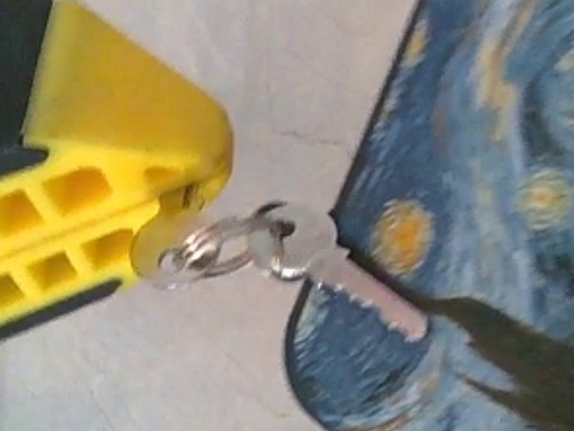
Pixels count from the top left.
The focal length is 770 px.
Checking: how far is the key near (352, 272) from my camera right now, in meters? 0.140
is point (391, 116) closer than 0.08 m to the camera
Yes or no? no
